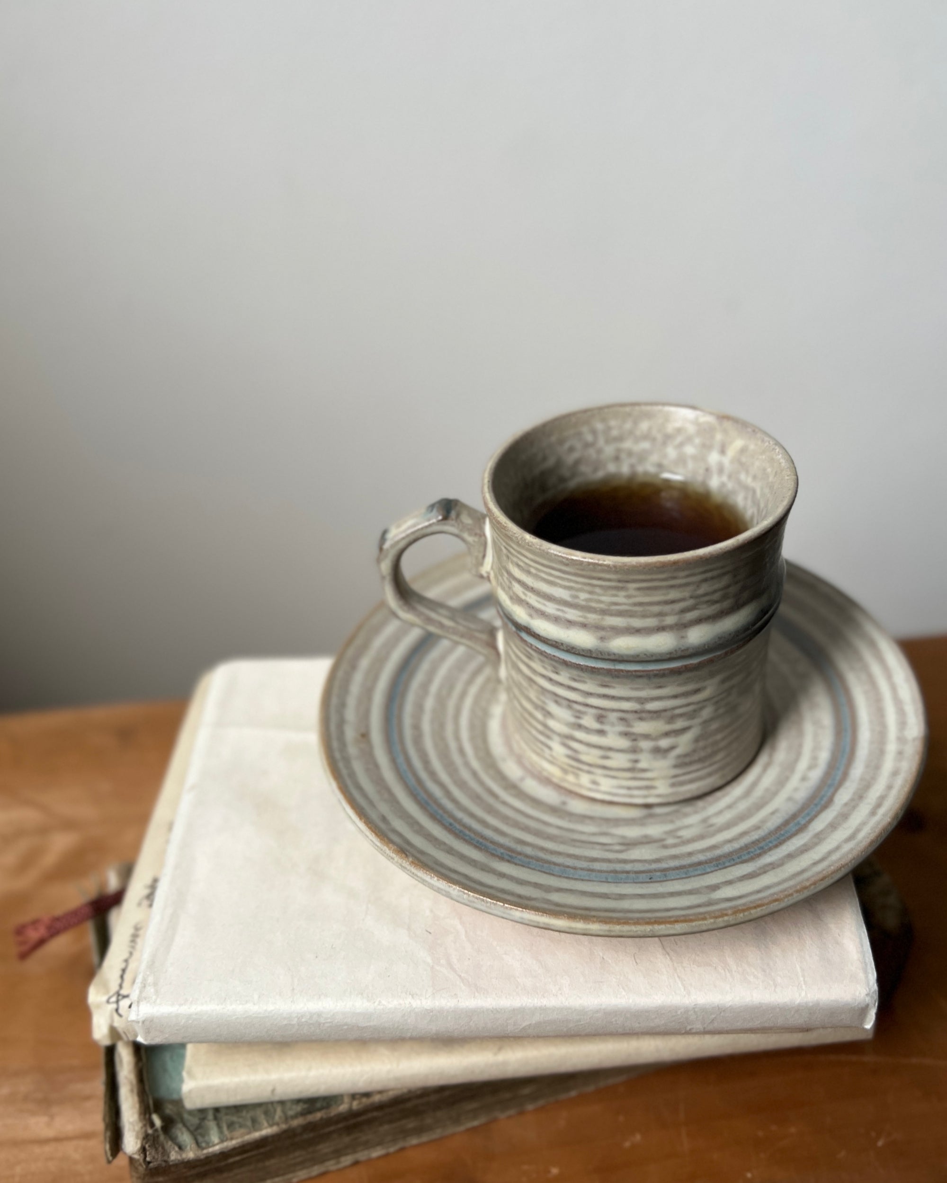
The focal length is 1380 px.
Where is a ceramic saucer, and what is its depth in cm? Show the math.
Position in the image: (606, 850)
Edges: (332, 774), (914, 779)
Apparent size = sqrt((914 - 332)^2 + (779 - 774)^2) = 582 px
Actual size: about 15.1 cm
Depth = focal length * actual size / apparent size = 1380 * 15.1 / 582 = 35.8 cm
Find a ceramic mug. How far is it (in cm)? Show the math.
Position in the image: (610, 616)
Edges: (588, 410), (652, 801)
Apparent size = sqrt((652 - 588)^2 + (801 - 410)^2) = 396 px
Actual size: about 9.9 cm
Depth = focal length * actual size / apparent size = 1380 * 9.9 / 396 = 34.5 cm
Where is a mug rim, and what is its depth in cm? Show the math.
Position in the image: (638, 559)
Edges: (484, 504), (797, 490)
Apparent size = sqrt((797 - 484)^2 + (504 - 490)^2) = 313 px
Actual size: about 7.1 cm
Depth = focal length * actual size / apparent size = 1380 * 7.1 / 313 = 31.3 cm
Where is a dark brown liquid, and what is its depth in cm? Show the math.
Position in the image: (639, 517)
Edges: (533, 526), (741, 515)
Apparent size = sqrt((741 - 533)^2 + (526 - 515)^2) = 208 px
Actual size: about 5.6 cm
Depth = focal length * actual size / apparent size = 1380 * 5.6 / 208 = 37.2 cm
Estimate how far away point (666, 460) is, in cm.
37.5
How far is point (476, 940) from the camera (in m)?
0.342
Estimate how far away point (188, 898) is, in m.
0.356
